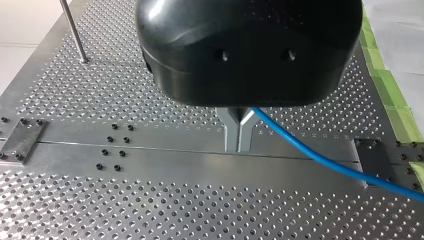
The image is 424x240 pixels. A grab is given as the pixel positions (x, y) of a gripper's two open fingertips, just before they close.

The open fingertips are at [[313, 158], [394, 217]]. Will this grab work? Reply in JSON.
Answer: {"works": true}

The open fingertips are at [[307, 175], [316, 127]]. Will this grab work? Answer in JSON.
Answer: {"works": false, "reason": "misses"}

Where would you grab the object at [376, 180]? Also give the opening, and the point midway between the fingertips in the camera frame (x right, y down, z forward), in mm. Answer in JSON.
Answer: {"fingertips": [[338, 202], [356, 178]], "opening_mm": 33, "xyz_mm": [116, 53, 266]}

